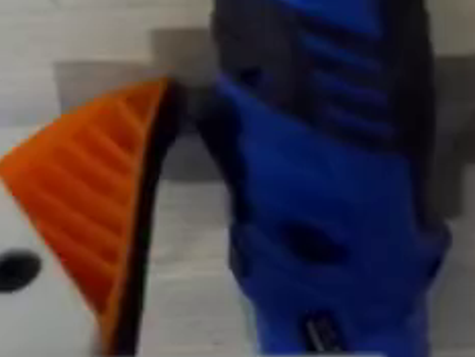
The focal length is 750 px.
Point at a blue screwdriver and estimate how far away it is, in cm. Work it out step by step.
Pixel: (323, 29)
Endpoints: (210, 152), (434, 122)
Size in the image = sqrt((434 - 210)^2 + (152 - 122)^2) = 226 px
Physical size ≈ 5.8 cm
Depth = focal length * physical size / size in the image = 750 * 5.8 / 226 = 19.2 cm
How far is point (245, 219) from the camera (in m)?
0.194
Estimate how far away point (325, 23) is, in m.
0.176
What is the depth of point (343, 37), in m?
0.176
